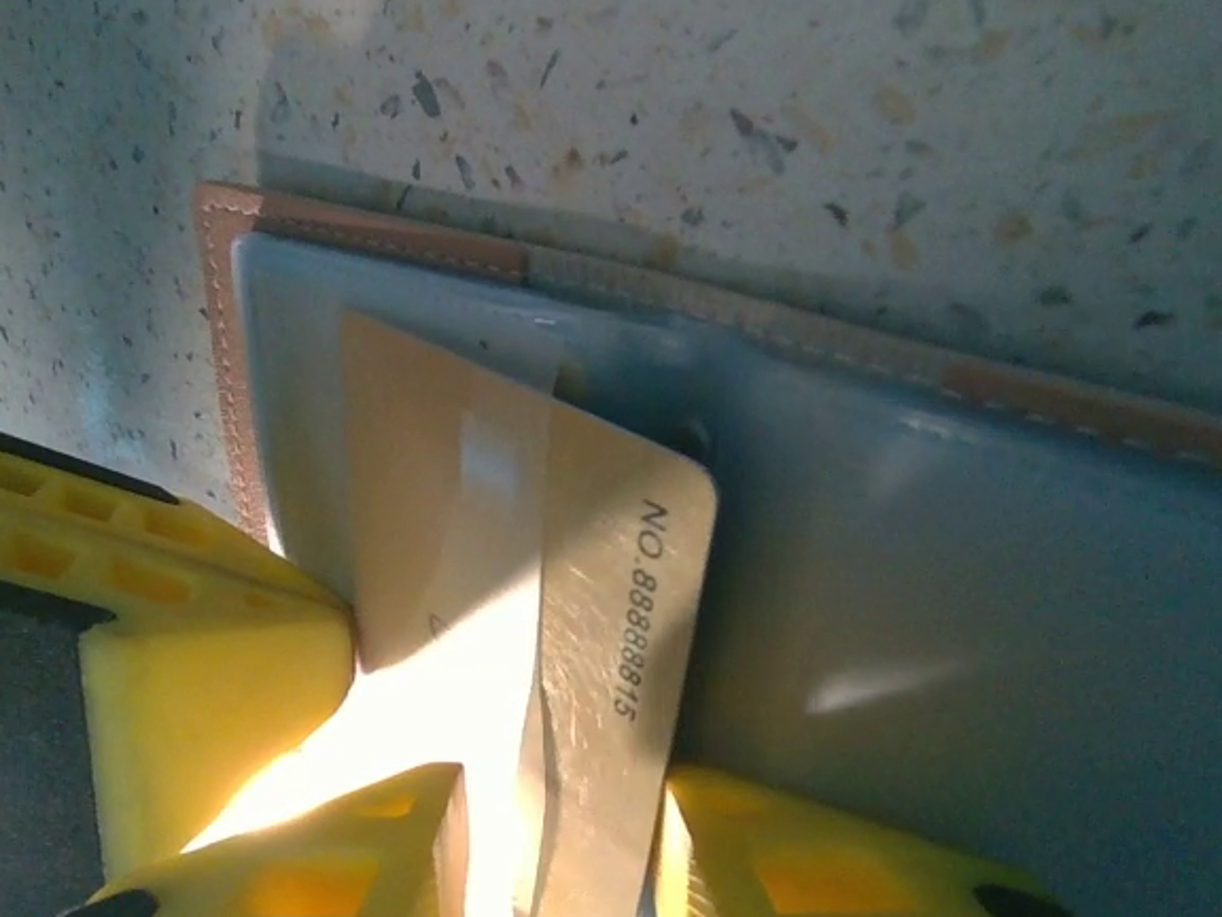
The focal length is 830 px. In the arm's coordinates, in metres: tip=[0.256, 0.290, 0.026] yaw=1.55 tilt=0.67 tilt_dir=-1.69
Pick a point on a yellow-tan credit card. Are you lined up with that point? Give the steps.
Yellow-tan credit card: at (597, 614)
Spot straight below the gripper: (592, 771)
Gap right in the picture ≈ 0.001 m
Gap up in the picture ≈ 0.022 m
Picture right, in the arm's axes = (cos(yaw), sin(yaw)) = (cos(1.55), sin(1.55)) = (0.021, 1.000)
Picture up, in the arm's axes = (-sin(yaw), cos(yaw)) = (-1.000, 0.021)
Move = gap right · picture right + gap up · picture up = 0.001 · (0.021, 1.000) + 0.022 · (-1.000, 0.021) = (-0.022, 0.001) m
New position = tip + move = (0.256, 0.290) + (-0.022, 0.001) = (0.234, 0.291) m
Length of the move = √((-0.022)² + 0.001²) = 0.022 m
Lined up (within 0.02 m)? 0.022 ≥ 0.02, so no
